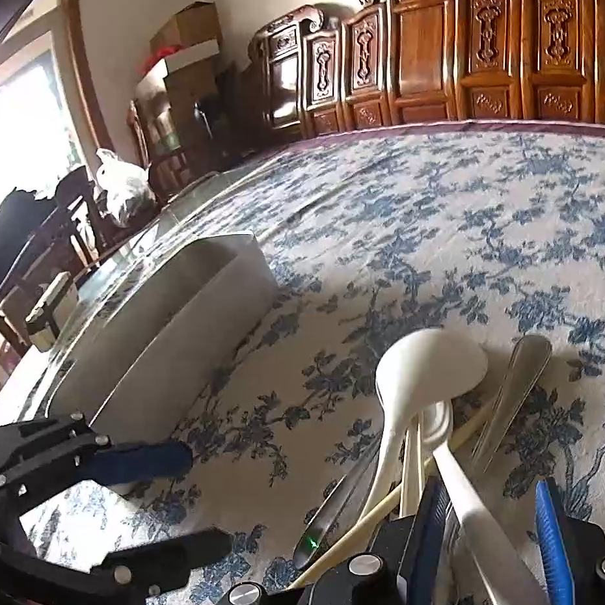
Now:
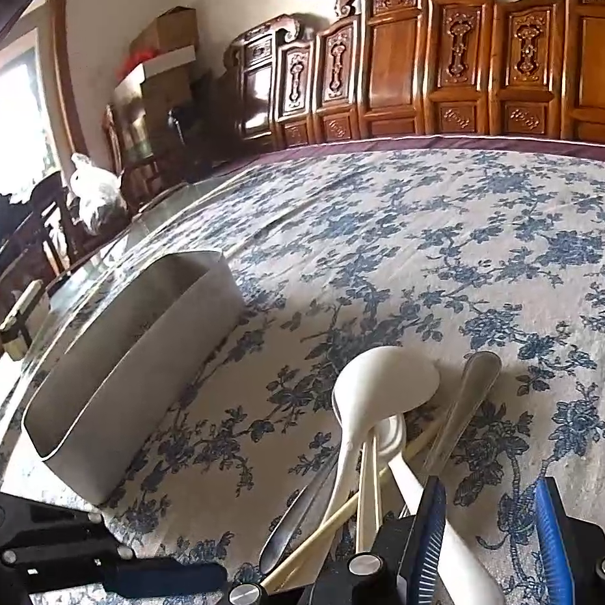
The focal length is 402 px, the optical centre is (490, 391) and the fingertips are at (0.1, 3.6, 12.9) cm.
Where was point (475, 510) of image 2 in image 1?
[525, 503]
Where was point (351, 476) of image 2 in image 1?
[394, 466]
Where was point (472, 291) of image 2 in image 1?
[518, 272]
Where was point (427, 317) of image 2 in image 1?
[471, 299]
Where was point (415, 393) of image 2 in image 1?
[462, 377]
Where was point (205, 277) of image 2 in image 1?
[235, 261]
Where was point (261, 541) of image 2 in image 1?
[296, 534]
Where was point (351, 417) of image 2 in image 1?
[395, 403]
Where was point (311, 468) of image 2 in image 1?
[350, 457]
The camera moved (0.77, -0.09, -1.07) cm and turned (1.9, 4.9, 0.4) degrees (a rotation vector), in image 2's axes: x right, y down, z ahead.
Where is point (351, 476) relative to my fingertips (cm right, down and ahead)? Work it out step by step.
In image 1: (394, 466)
Lens distortion: small
With the camera's turn undone = (394, 466) rotated by (-1.9, -4.9, -0.4) degrees = (357, 483)
Shift in y = 483 - 476 = 7 px, too small to triangulate
Depth ≈ 16.9 cm
Right of the camera ≈ -6.2 cm
Down from the camera ≈ 3.8 cm
Offset = (right, down, depth) - fingertips = (-6.2, 3.8, 16.9) - (0.1, 3.6, 12.9) = (-6.3, 0.2, 4.0) cm
Between the fingers? no
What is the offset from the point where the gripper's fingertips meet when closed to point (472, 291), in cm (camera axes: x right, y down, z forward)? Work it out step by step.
In image 1: (518, 272)
Lens distortion: too large to triangulate
Depth ≈ 27.1 cm
Right of the camera ≈ -1.2 cm
Down from the camera ≈ -6.9 cm
Offset = (right, down, depth) - fingertips = (-1.2, -6.9, 27.1) - (0.1, 3.6, 12.9) = (-1.3, -10.5, 14.2) cm
Between the fingers? no
